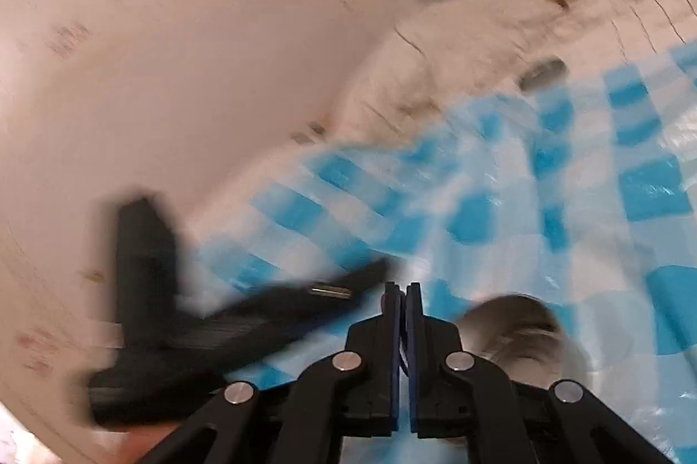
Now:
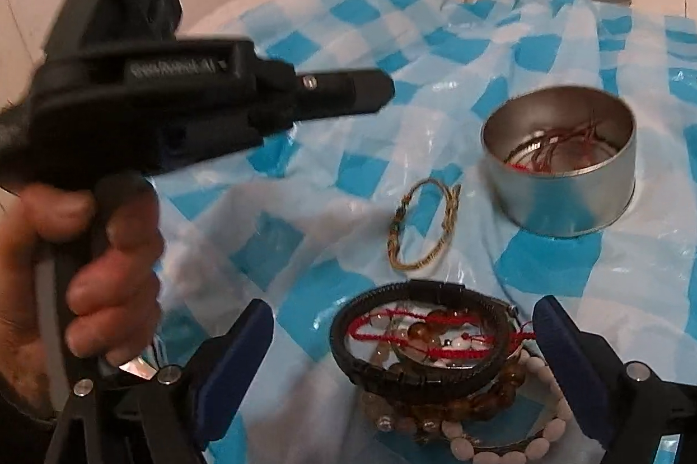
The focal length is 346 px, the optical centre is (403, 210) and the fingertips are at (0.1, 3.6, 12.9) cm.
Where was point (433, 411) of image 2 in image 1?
out of view
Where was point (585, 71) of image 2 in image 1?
[525, 236]
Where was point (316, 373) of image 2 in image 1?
out of view
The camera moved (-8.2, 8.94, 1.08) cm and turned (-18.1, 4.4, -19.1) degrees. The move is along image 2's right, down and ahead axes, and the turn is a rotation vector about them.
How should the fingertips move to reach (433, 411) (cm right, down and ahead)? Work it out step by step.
In image 1: out of view, so can't triangulate
Depth by eye ≈ 11.6 cm
Right of the camera ≈ 1.1 cm
Down from the camera ≈ 7.7 cm
From the fingertips = (right, down, depth) − fingertips = (1.1, 7.7, 11.6) − (0.1, 3.6, 12.9) = (1.0, 4.1, -1.3) cm
Would closing now pinch that exact spot? no
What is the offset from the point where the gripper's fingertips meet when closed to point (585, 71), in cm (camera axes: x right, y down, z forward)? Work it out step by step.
In image 1: (525, 236)
Lens distortion: too large to triangulate
Depth by eye ≈ 26.2 cm
Right of the camera ≈ 16.4 cm
Down from the camera ≈ -12.6 cm
From the fingertips = (right, down, depth) − fingertips = (16.4, -12.6, 26.2) − (0.1, 3.6, 12.9) = (16.3, -16.2, 13.3) cm
Would closing now pinch that exact spot? no
